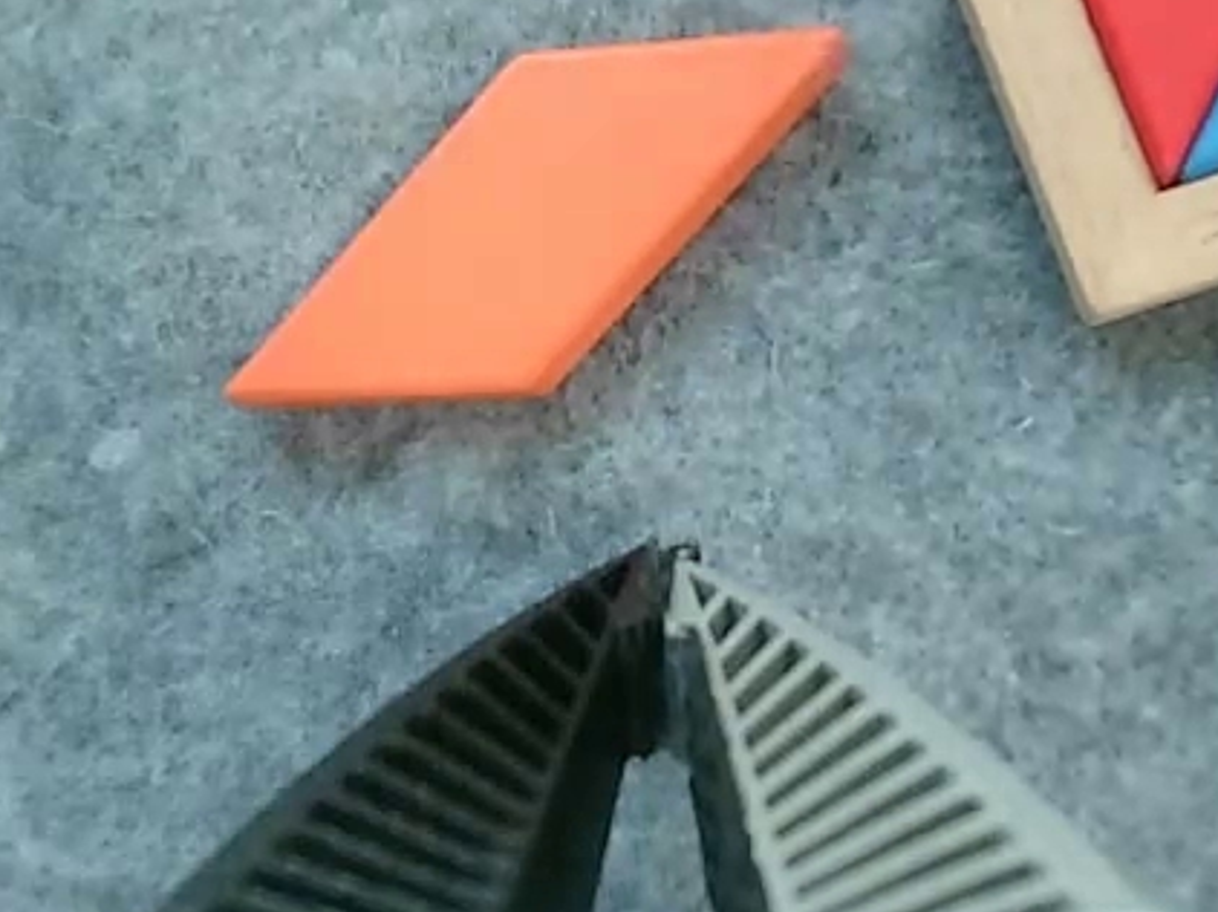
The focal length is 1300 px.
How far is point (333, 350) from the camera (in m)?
0.13
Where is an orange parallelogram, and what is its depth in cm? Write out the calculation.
Position in the image: (538, 217)
Opposite edges: (446, 133), (631, 302)
Span in pixels = sqrt((631 - 446)^2 + (302 - 133)^2) = 251 px
True span: about 2.6 cm
Depth = focal length * true span / span in pixels = 1300 * 2.6 / 251 = 13.5 cm
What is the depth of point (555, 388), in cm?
13.9
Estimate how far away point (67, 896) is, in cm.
14.5
